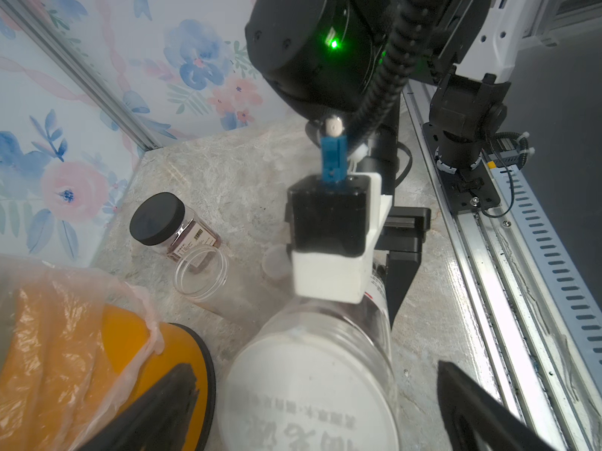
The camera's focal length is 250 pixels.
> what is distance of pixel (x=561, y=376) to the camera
around 25.7 cm
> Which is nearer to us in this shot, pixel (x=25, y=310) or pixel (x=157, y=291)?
pixel (x=25, y=310)
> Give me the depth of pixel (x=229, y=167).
around 59.9 cm
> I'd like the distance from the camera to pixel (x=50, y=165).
around 55.8 cm
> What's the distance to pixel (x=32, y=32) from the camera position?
around 55.6 cm
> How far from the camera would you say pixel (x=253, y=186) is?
around 54.6 cm
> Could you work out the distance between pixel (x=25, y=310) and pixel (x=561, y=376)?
around 50.4 cm
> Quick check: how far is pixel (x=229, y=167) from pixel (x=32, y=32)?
around 45.3 cm
